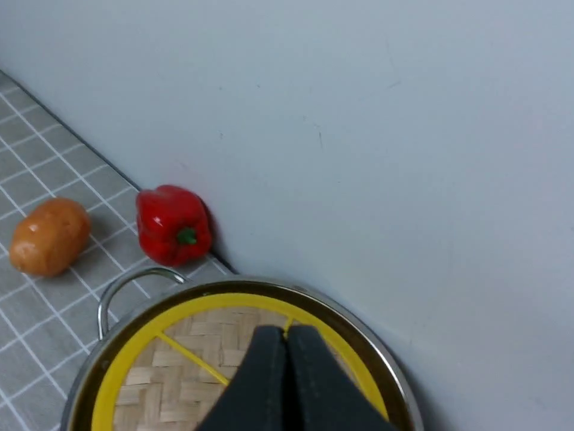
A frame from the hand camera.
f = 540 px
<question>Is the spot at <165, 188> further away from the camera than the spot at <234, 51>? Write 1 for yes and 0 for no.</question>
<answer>1</answer>
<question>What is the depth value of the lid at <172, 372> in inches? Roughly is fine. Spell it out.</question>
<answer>Sixteen inches.</answer>
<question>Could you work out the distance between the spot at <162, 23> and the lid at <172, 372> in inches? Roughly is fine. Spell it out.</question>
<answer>Eleven inches.</answer>
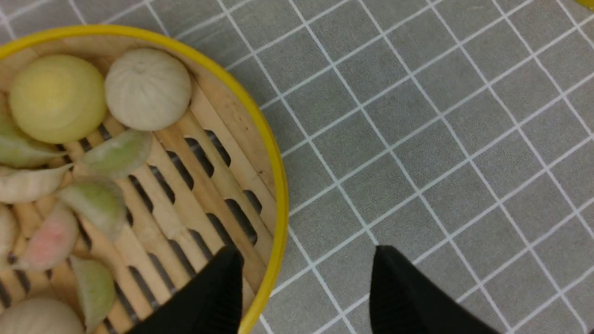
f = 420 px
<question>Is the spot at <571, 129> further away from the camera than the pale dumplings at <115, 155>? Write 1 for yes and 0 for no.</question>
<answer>1</answer>
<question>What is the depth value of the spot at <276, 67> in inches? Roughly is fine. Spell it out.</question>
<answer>Twelve inches.</answer>
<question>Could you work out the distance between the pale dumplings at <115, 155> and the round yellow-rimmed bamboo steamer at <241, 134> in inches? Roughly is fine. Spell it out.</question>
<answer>Three inches.</answer>
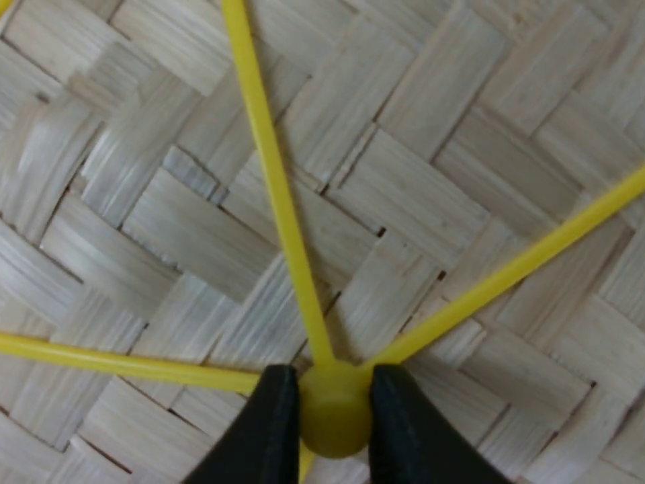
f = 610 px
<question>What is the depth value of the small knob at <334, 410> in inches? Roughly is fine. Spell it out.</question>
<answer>Four inches.</answer>
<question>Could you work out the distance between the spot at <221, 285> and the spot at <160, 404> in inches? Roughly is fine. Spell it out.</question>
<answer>One inch.</answer>
